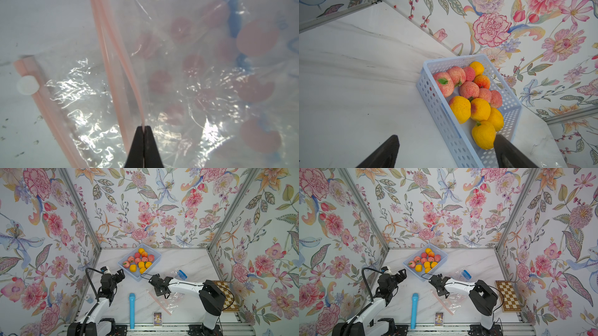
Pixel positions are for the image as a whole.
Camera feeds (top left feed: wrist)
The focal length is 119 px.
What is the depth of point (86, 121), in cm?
11.5
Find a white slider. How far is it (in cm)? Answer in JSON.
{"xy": [27, 85], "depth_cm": 10.7}
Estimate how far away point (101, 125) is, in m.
0.12
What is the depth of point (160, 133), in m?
0.12
